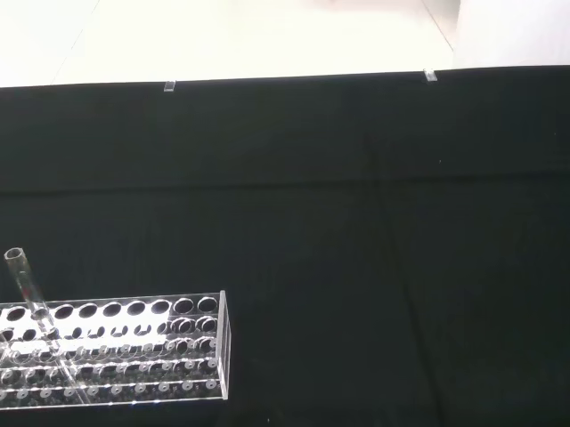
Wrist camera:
closer to viewer the surface at 430,358 vs the pale floor located at 250,36	surface at 430,358
the surface at 66,329 distance to camera (m)	0.566
spatial distance the surface at 72,400 to the surface at 430,358 (m)	0.371
distance between the pale floor located at 250,36 and the surface at 173,73 (m)	0.447
the surface at 181,41 distance from lens (m)	2.410
the surface at 72,400 depth from viewpoint (m)	0.550
the surface at 219,99 vs the surface at 173,73 closest	surface at 219,99
